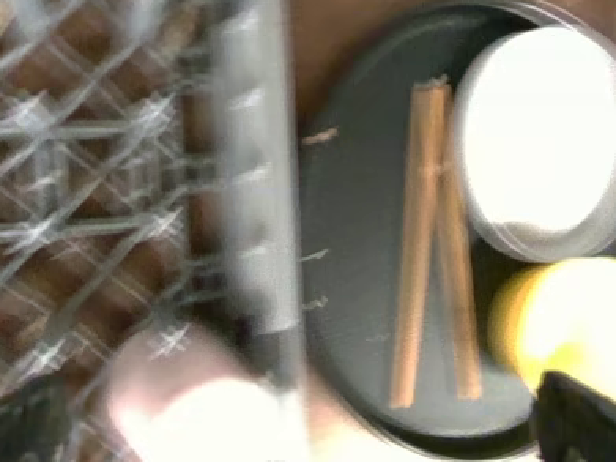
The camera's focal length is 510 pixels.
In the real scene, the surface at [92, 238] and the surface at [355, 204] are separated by 0.17 m, point to point.
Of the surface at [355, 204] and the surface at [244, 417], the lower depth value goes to the surface at [244, 417].
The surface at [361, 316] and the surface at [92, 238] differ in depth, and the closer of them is the surface at [92, 238].
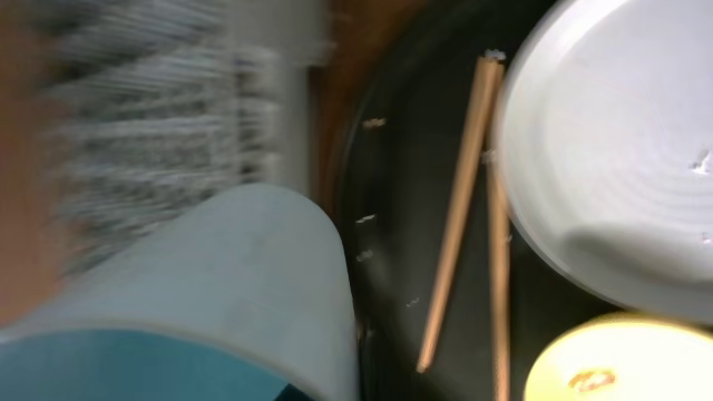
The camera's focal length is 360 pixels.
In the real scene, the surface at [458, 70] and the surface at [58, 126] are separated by 0.66 m, point to point.
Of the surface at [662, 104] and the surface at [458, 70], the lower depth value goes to the surface at [662, 104].
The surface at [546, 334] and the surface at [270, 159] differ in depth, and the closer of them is the surface at [546, 334].
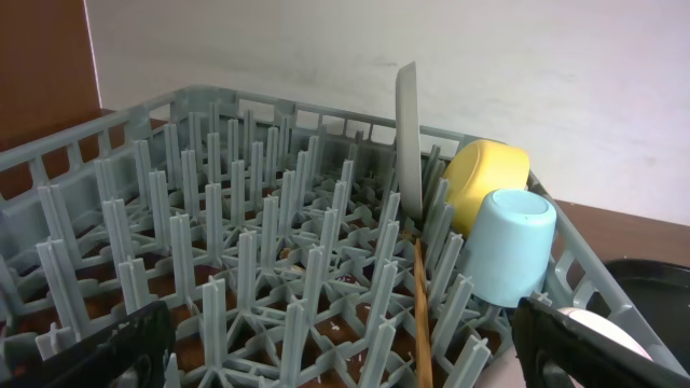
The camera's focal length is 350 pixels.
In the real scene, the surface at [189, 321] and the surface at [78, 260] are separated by 0.13 m, point to point.
